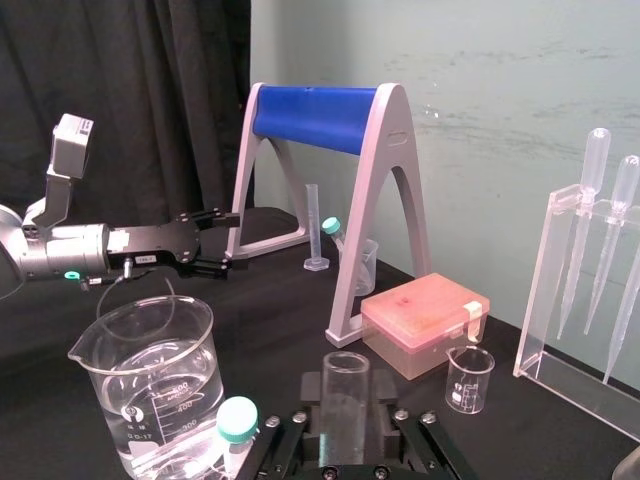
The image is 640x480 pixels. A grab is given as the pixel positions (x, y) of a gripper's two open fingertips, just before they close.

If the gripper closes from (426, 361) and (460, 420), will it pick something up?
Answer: No

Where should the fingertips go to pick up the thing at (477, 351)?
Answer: [[432, 375], [502, 392]]

